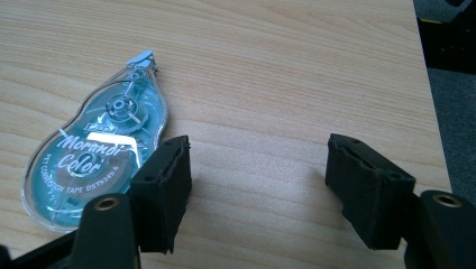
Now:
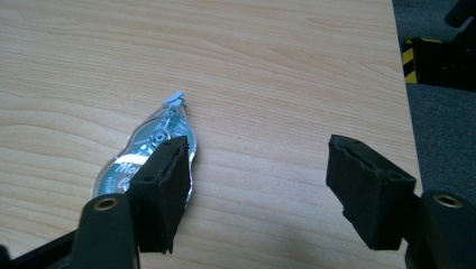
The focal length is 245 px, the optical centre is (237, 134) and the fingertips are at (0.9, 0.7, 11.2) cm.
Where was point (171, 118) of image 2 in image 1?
[135, 81]
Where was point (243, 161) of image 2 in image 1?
[225, 135]
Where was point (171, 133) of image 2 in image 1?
[135, 101]
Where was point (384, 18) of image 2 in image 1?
out of view
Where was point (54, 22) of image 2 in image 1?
out of view
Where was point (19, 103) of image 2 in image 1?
out of view
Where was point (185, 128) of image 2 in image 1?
[156, 96]
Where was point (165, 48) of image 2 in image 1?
[136, 5]
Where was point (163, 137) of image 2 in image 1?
[122, 105]
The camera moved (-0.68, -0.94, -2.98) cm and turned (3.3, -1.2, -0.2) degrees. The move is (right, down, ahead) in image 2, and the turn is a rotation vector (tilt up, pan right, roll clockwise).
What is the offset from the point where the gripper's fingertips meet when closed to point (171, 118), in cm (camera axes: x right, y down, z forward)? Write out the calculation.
Match in image 1: (135, 81)
Lens distortion: small
Without the rotation = (135, 81) rotated by (-3.3, 1.2, 0.2) degrees = (142, 96)
Shift in x = 142 - 171 = -29 px
Pixels from centre = 142 - 237 = -95 px
Depth = (focal length * move right - pixels from centre * move ahead) / shift = (245 * (-0.68) - (-95) * (-2.98)) / (-29) = (-166.6 - 283.1) / (-29) = -449.7 / (-29) = 15.5 cm
Right of the camera = (x - centre x) * depth / focal length = (171 - 237) * 15.5 / 245 = -4.2 cm
Down from the camera = (y - centre y) * depth / focal length = (118 - 134) * 15.5 / 245 = -1.0 cm
Offset = (right, down, depth) - fingertips = (-4.2, -1.0, 15.5) - (0.9, 0.7, 11.2) = (-5.1, -1.7, 4.3) cm
Is that point where the fingertips would close? no
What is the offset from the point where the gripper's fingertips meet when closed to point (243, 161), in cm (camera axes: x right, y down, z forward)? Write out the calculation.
Match in image 1: (225, 135)
Lens distortion: small
Without the rotation = (225, 135) rotated by (-3.3, 1.2, 0.2) degrees = (230, 149)
Shift in x = 230 - 243 = -13 px
Pixels from centre = 230 - 237 = -7 px
Depth = (focal length * move right - pixels from centre * move ahead) / shift = (245 * (-0.68) - (-7) * (-2.98)) / (-13) = (-166.6 - 20.86) / (-13) = -187.46 / (-13) = 14.4 cm
Right of the camera = (x - centre x) * depth / focal length = (243 - 237) * 14.4 / 245 = 0.4 cm
Down from the camera = (y - centre y) * depth / focal length = (161 - 134) * 14.4 / 245 = 1.6 cm
Offset = (right, down, depth) - fingertips = (0.4, 1.6, 14.4) - (0.9, 0.7, 11.2) = (-0.5, 0.9, 3.2) cm
Is that point where the fingertips would close? no
